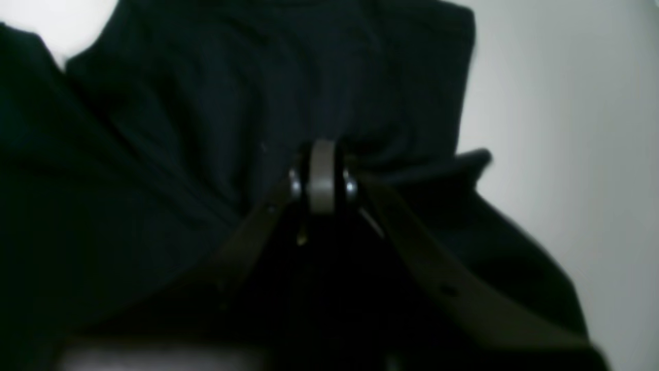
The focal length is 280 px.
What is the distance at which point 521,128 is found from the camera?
14.5 cm

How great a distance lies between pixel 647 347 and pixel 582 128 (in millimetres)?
113

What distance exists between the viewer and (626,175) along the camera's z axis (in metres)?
0.150

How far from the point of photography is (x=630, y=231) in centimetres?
14.4

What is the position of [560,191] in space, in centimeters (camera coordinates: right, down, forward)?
(11.7, 0.3, 14.2)

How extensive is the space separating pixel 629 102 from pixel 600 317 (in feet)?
0.402

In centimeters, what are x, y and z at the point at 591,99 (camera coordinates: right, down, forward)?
(14.6, -4.8, 15.6)

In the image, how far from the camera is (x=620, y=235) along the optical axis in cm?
14.3

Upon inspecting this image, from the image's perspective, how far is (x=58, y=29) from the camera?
0.422ft

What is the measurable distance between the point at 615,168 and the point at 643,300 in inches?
2.67

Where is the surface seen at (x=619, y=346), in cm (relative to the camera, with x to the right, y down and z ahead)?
(13.8, 7.6, 13.1)

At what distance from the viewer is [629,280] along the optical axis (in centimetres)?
13.9

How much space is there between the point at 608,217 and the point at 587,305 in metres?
0.047

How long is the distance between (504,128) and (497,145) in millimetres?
11

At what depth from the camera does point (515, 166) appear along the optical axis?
0.140 m

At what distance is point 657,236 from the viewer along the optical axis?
0.480 feet

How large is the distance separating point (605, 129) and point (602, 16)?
0.251 feet

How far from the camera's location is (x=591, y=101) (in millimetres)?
156
